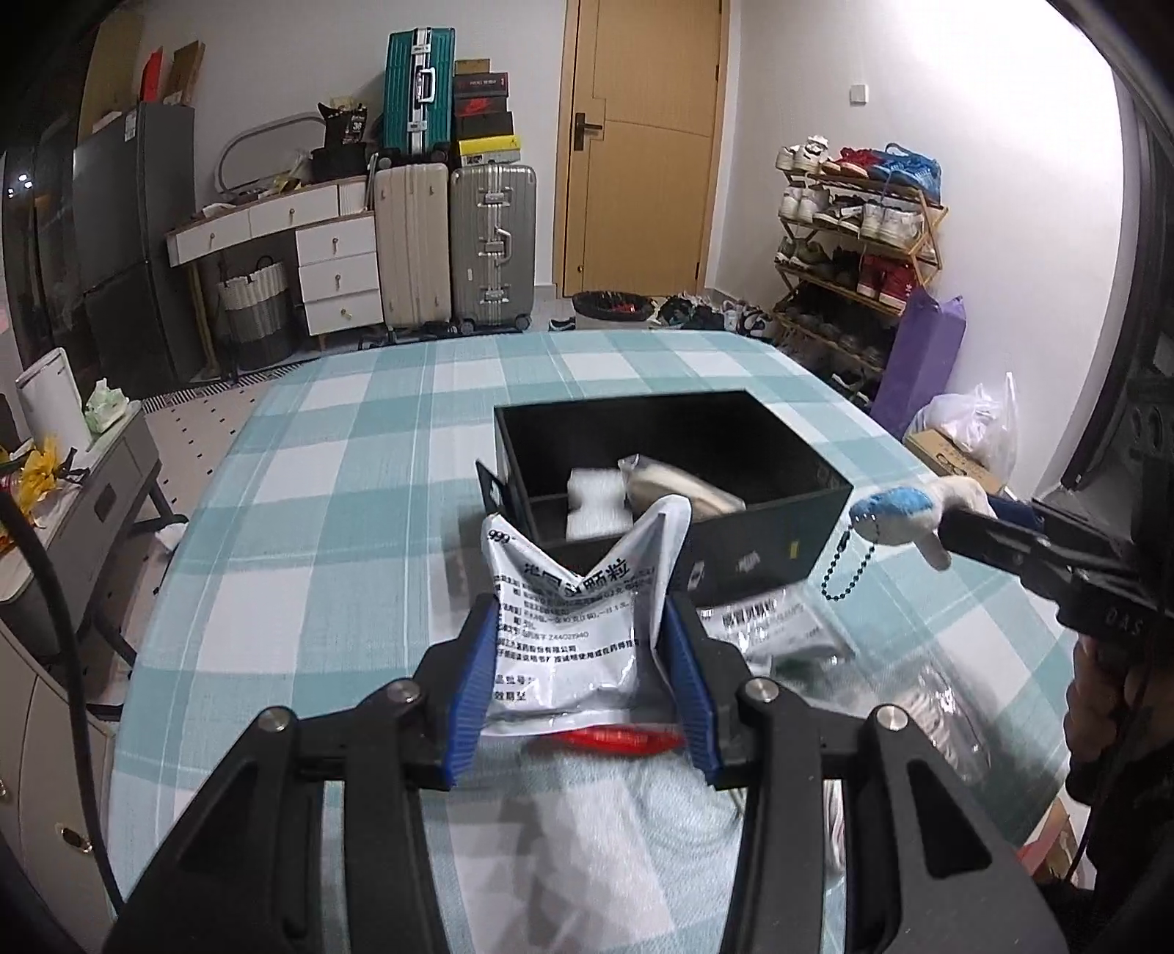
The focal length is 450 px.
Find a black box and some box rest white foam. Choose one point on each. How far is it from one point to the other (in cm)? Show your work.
Black box: pixel (771, 544), depth: about 22.0 cm
Box rest white foam: pixel (599, 500), depth: about 27.2 cm
Difference in the image plane: about 9.1 cm
Depth difference = 27.2 - 22.0 = 5.2 cm
Straight-line distance = sqrt(difference in the image plane^2 + depth difference^2) = sqrt(9.1^2 + 5.2^2) = 10.5 cm
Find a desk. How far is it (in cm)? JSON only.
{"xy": [331, 456], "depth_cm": 33.6}
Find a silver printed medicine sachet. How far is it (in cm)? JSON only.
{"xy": [580, 610], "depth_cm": 13.2}
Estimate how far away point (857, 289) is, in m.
1.255
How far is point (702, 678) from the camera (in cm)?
8.4
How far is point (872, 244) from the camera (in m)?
1.143
